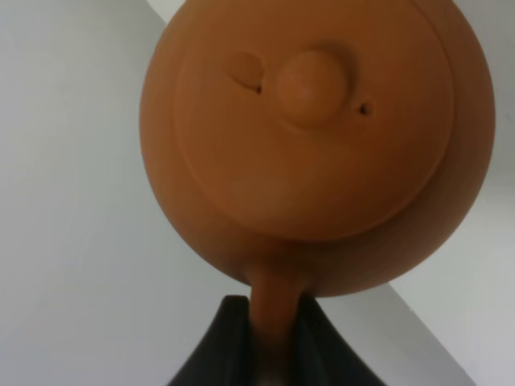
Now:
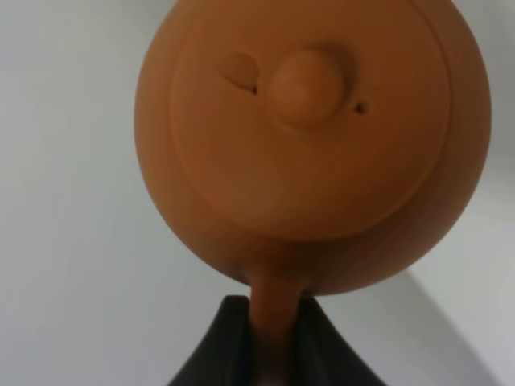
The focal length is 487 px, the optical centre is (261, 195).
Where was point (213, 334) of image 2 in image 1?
on the gripper
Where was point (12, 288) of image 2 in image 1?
out of view
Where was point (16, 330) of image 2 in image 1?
out of view
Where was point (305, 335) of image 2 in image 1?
on the gripper
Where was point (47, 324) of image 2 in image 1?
out of view
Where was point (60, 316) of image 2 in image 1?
[9, 302]
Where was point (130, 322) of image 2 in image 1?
[83, 310]
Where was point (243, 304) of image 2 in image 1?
on the gripper
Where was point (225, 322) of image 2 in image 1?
on the gripper
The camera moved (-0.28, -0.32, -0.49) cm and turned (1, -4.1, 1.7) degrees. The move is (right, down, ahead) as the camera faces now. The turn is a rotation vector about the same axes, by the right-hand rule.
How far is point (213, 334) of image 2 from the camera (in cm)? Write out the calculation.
In image 1: it moves with the camera, so can't triangulate
Estimated depth ≈ 9.9 cm
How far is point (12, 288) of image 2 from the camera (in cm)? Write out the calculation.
In image 1: out of view, so can't triangulate
Estimated depth ≈ 41.5 cm
